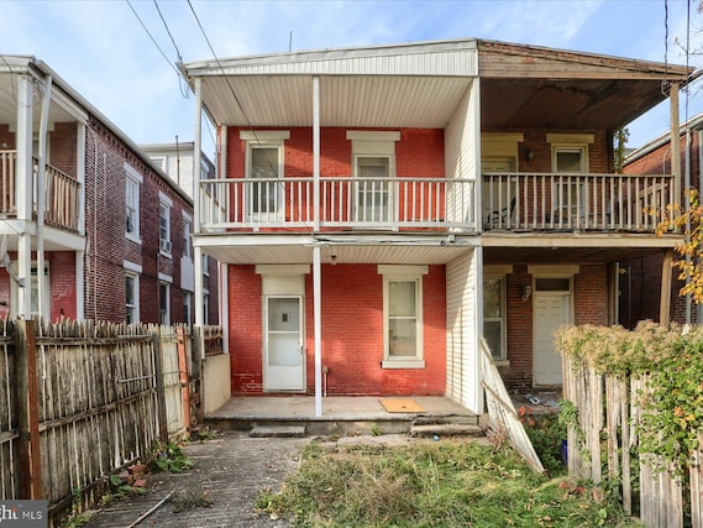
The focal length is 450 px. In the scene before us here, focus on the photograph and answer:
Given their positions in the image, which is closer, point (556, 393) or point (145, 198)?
point (556, 393)

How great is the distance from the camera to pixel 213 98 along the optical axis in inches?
346

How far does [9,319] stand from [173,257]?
11.8 meters

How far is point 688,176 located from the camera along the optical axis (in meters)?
10.5

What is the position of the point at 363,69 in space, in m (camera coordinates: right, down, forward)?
(0.22, -3.44, 8.01)

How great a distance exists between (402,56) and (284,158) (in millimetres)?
3530

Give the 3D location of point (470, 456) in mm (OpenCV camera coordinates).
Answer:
(1664, 2703, 6316)

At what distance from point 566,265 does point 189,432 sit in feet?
28.4

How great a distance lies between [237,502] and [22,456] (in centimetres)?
216

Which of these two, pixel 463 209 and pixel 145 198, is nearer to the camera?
pixel 463 209

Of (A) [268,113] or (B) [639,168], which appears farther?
(B) [639,168]

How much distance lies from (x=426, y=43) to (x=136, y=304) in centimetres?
968

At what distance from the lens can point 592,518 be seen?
174 inches

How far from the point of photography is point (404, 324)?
10.1 meters

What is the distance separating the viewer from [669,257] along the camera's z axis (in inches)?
323

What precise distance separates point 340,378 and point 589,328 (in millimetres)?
5740

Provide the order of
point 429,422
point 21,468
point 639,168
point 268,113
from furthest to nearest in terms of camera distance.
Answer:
point 639,168 → point 268,113 → point 429,422 → point 21,468

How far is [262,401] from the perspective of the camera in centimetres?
930

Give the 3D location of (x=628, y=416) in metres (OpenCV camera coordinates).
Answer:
(2.75, 1.51, 4.45)

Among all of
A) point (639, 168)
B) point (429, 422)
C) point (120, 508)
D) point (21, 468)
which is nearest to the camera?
point (21, 468)

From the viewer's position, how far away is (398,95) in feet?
28.5

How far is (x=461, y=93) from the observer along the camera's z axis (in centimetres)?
856

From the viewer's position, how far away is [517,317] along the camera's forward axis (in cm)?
1031
